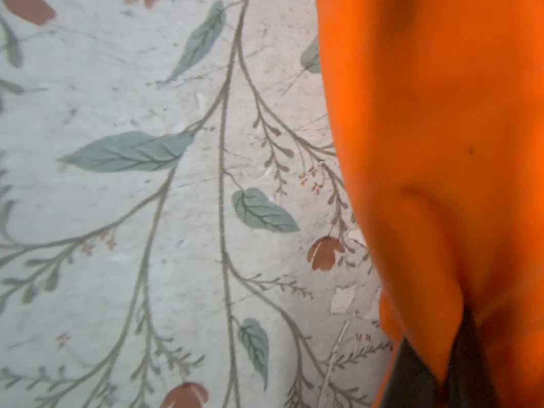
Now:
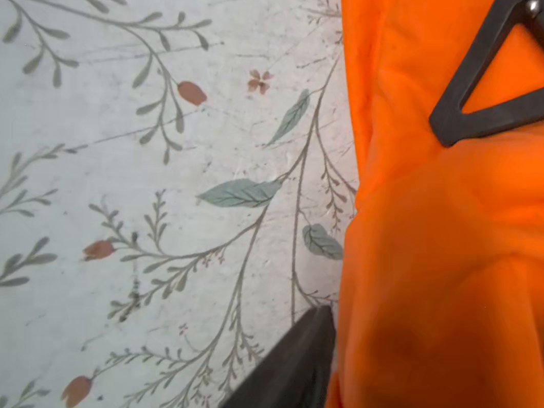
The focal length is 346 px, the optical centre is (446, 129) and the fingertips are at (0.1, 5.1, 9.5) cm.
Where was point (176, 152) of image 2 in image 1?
[13, 96]
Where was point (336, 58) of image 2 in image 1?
out of view
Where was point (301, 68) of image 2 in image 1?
out of view
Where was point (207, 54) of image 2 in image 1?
out of view
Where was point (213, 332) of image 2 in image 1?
[111, 339]
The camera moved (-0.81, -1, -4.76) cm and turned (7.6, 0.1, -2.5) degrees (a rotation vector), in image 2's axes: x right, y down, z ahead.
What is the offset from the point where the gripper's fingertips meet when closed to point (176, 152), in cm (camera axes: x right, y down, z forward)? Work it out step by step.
Same point in image 1: (13, 96)
Lens distortion: small
Without the rotation = (13, 96) rotated by (-7.6, -0.1, 2.5) degrees = (16, 123)
Shift in x = 16 - 176 = -160 px
Pixels from centre = 16 - 446 = -430 px
Depth = (focal length · move right - pixels from centre · move ahead) / shift = (346 · (-0.81) - (-430) · (-4.76)) / (-160) = (-280.26 - 2046.8) / (-160) = -2327.06 / (-160) = 14.5 cm
Right of the camera = (x - centre x) · depth / focal length = (176 - 446) · 14.5 / 346 = -11.3 cm
Down from the camera = (y - centre y) · depth / focal length = (152 - 129) · 14.5 / 346 = 1.0 cm
From the fingertips = (right, down, depth) - fingertips = (-11.3, 1.0, 14.5) - (0.1, 5.1, 9.5) = (-11.4, -4.1, 5.0) cm
Between the fingers? no
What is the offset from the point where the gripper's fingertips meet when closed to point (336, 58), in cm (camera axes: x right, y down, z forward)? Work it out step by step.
Same point in image 1: out of view, so can't triangulate
Estimated depth ≈ 17.9 cm
Right of the camera ≈ -5.7 cm
Down from the camera ≈ -3.4 cm
From the fingertips = (right, down, depth) - fingertips = (-5.7, -3.4, 17.9) - (0.1, 5.1, 9.5) = (-5.8, -8.5, 8.4) cm
Between the fingers? no
